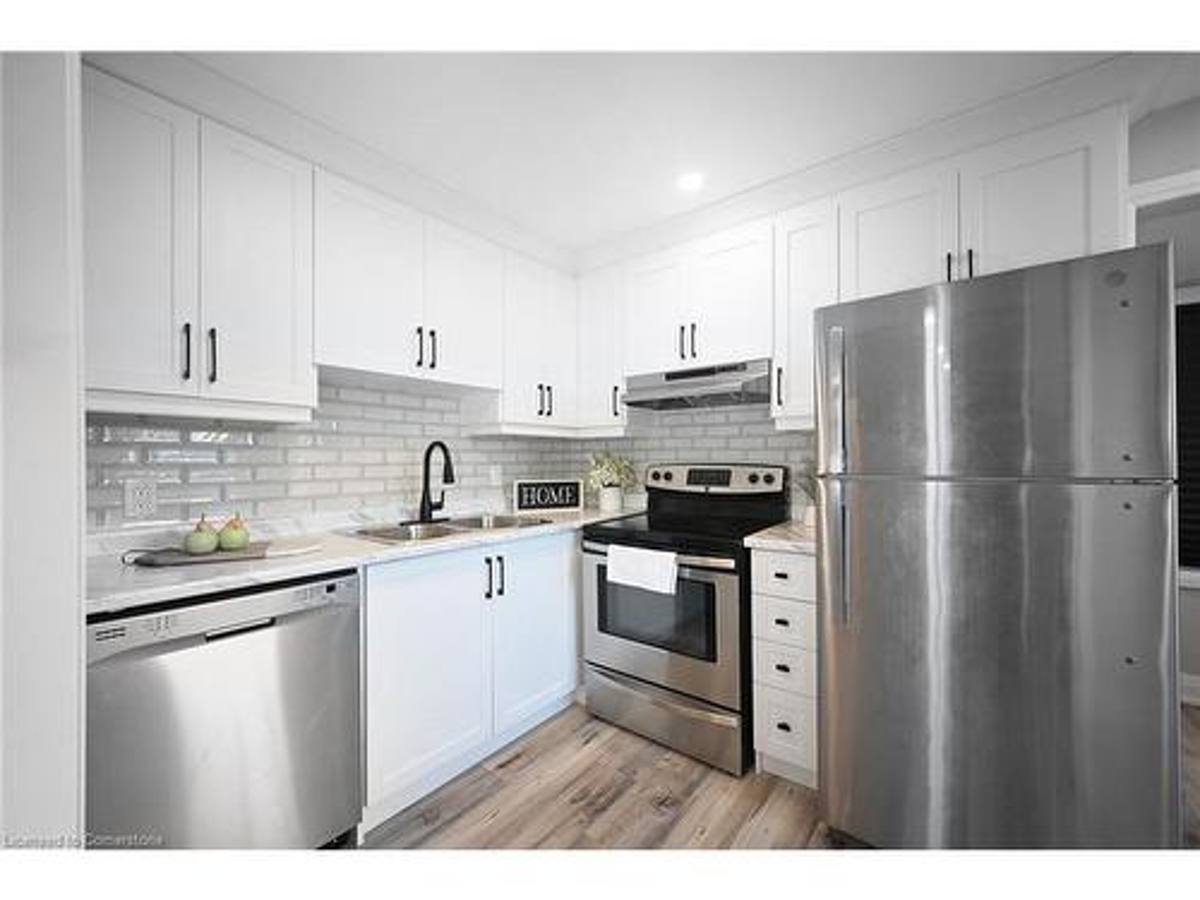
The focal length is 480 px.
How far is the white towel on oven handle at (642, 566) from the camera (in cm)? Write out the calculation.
Opposite edges: (605, 564), (678, 573)
Physical size ≈ 31.5 cm
Size in the image = sqrt((678 - 605)^2 + (573 - 564)^2) = 74 px
Depth = focal length * physical size / size in the image = 480 * 31.5 / 74 = 204.3 cm
